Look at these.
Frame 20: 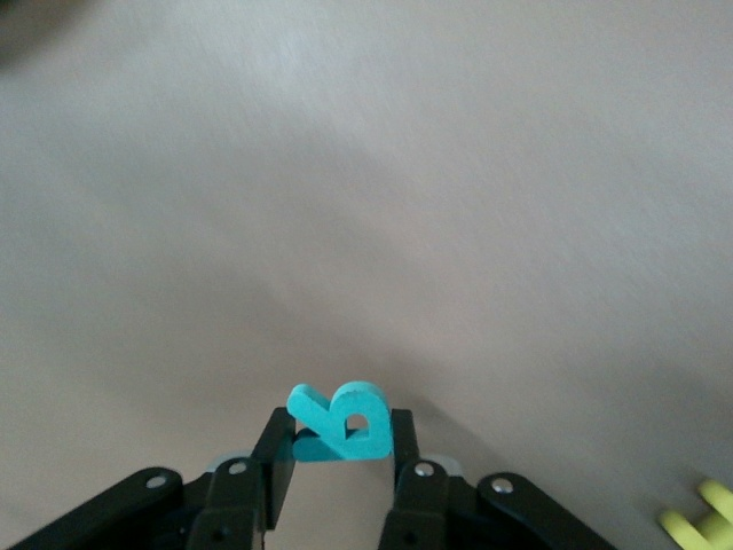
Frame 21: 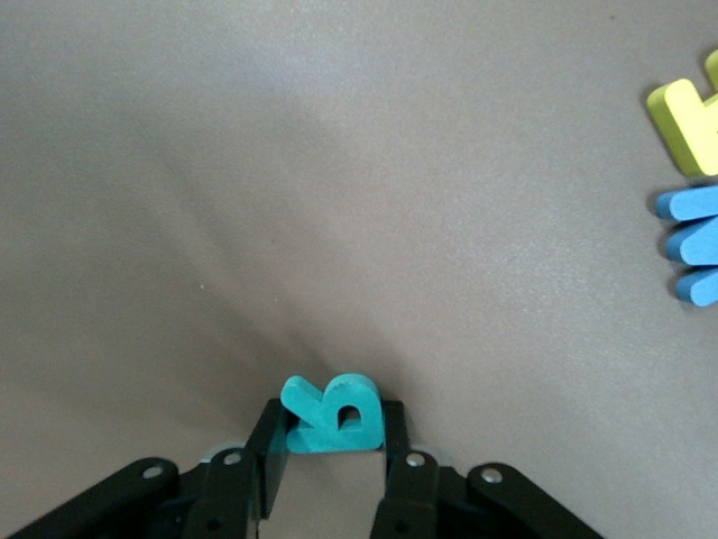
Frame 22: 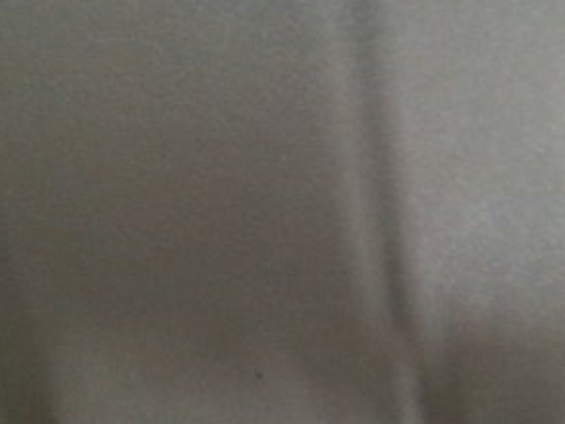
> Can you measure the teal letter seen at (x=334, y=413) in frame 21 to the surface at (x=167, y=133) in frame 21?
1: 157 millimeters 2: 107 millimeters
2
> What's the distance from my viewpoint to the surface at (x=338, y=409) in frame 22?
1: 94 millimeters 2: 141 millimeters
2
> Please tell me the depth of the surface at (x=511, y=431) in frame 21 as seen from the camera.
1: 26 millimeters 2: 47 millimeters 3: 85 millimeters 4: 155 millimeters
4
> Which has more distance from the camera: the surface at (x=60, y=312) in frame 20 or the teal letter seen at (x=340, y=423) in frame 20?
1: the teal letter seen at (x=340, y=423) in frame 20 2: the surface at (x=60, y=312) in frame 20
2
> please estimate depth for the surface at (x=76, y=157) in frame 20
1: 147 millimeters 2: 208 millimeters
2
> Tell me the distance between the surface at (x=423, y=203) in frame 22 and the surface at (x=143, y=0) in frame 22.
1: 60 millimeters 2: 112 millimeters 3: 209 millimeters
1
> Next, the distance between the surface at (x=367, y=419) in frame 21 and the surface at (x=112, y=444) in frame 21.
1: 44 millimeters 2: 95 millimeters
2
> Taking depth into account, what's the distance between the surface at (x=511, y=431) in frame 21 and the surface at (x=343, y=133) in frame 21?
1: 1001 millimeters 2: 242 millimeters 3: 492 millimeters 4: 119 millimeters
4
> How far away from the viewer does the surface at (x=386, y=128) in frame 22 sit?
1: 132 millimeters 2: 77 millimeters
1
